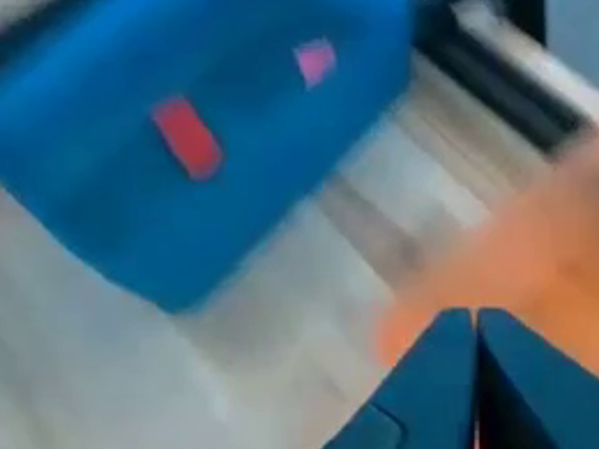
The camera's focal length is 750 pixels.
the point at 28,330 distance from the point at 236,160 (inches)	5.3
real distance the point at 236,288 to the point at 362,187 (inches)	3.0
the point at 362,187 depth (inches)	14.1
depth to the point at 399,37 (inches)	13.6
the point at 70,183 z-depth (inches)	15.5
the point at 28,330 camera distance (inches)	14.4
